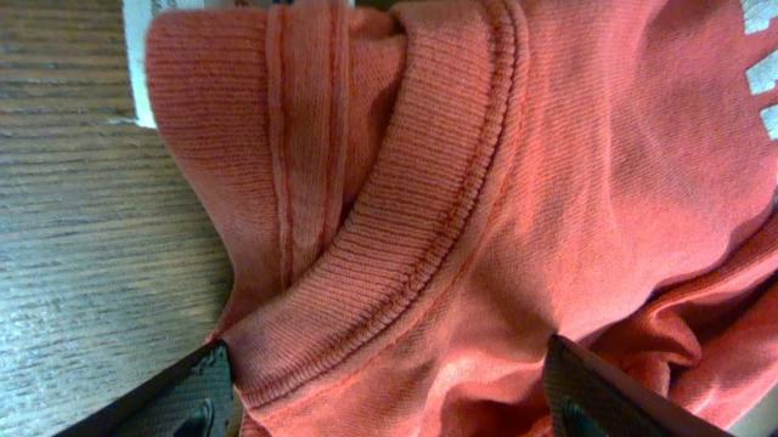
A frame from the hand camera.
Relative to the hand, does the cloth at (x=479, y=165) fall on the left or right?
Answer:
Right.
